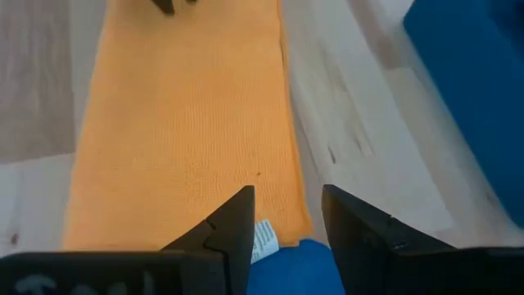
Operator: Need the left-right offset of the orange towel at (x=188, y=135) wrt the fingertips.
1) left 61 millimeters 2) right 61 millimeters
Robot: 1)
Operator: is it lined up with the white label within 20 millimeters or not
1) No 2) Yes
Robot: 1)
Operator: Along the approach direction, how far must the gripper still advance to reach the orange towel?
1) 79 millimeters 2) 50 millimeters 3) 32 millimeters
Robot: 1)
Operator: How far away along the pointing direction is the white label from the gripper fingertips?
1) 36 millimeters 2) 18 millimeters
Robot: 1)
